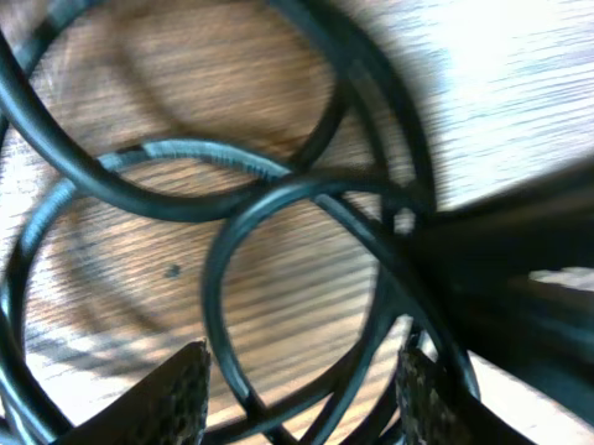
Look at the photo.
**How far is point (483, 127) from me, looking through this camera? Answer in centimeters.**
13.1 cm

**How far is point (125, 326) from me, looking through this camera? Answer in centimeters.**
11.6 cm

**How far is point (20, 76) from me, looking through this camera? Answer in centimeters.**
8.1 cm

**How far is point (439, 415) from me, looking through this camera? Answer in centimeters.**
6.8 cm

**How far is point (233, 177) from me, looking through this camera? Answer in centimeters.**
11.1 cm

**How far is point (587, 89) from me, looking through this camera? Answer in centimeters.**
14.0 cm

